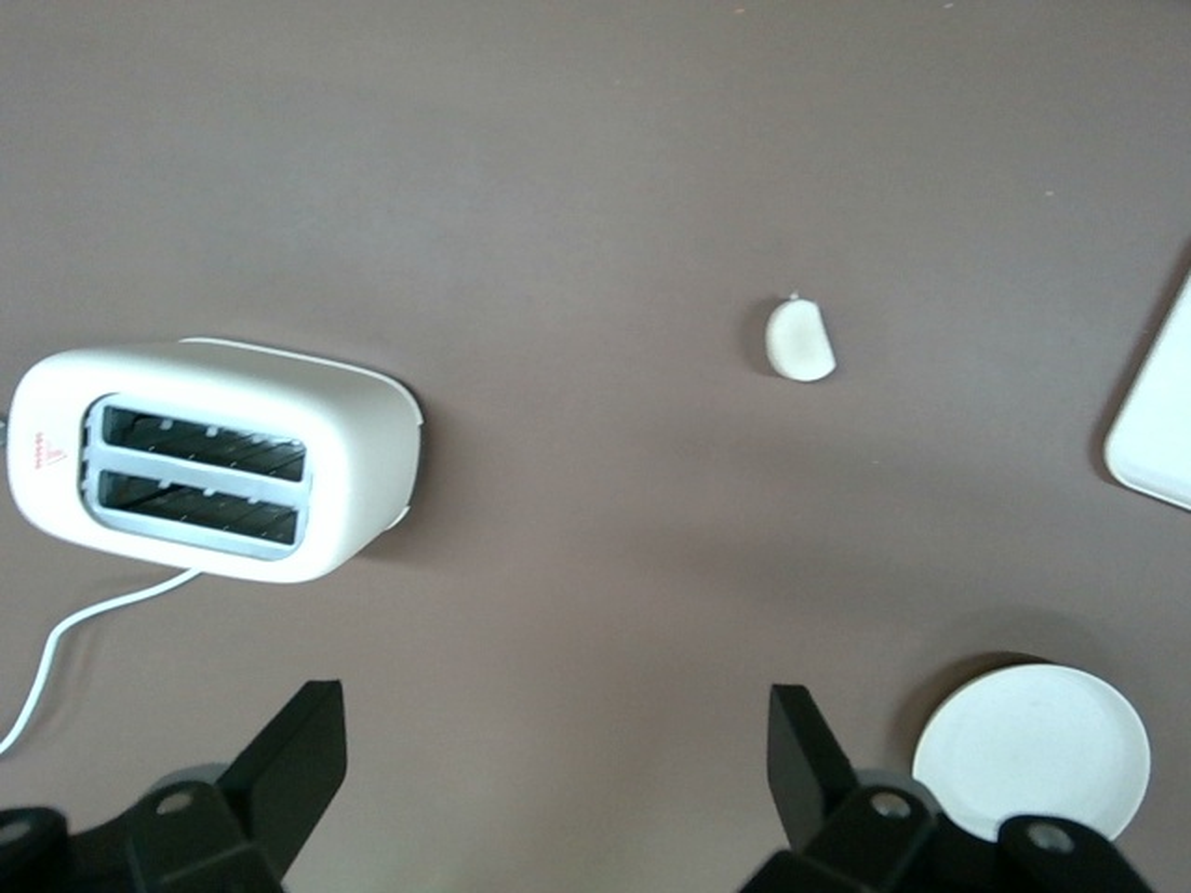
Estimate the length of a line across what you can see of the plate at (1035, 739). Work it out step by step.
Physical size: about 19.5 cm
Opposite edges: (916, 754), (1148, 750)
Size in pixels = sqrt((1148 - 916)^2 + (754 - 750)^2) = 232 px
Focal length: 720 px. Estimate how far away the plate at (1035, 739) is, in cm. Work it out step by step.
Distance = focal length * physical size / size in pixels = 720 * 19.5 / 232 = 60.5 cm
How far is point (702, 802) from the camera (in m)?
0.65
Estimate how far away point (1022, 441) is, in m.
0.59
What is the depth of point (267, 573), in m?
0.46
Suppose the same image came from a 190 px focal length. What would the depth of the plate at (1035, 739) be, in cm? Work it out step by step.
Distance = focal length * physical size / size in pixels = 190 * 19.5 / 232 = 16.0 cm
